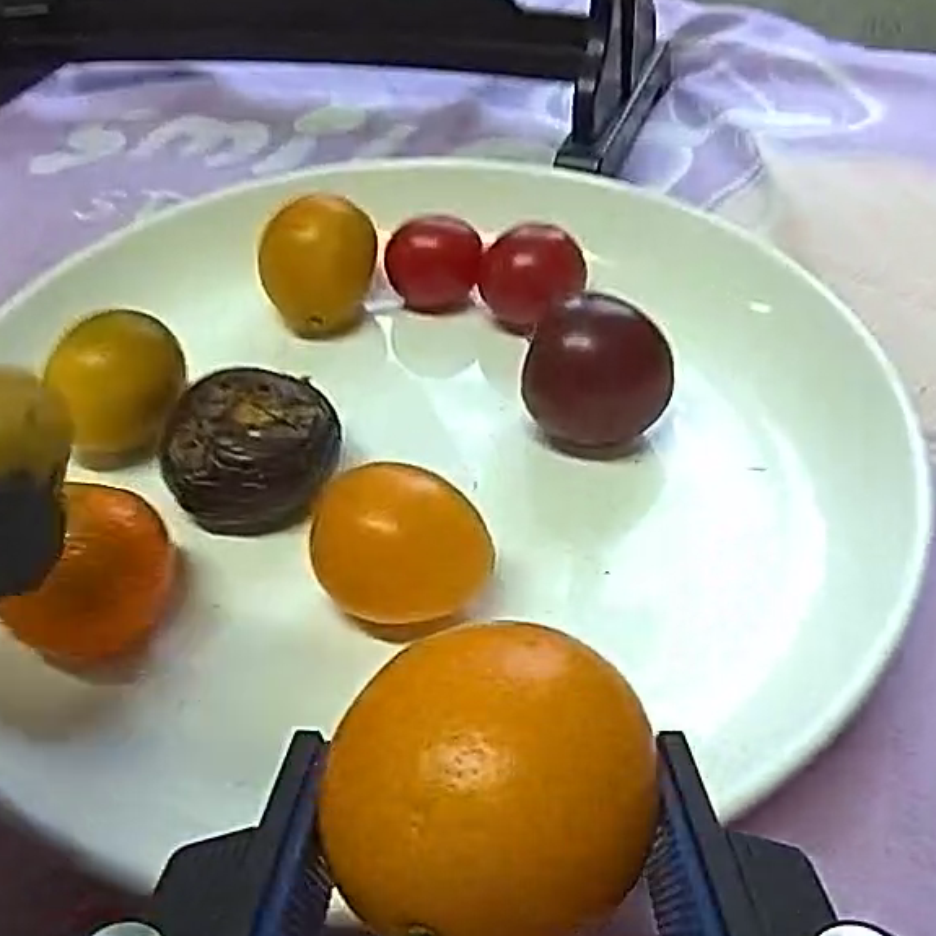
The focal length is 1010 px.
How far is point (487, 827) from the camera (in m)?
0.096
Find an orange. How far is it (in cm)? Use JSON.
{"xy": [489, 791], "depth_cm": 9.7}
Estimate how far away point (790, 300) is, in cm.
27.4
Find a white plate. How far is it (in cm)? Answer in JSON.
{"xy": [831, 441], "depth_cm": 24.6}
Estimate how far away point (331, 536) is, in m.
0.208
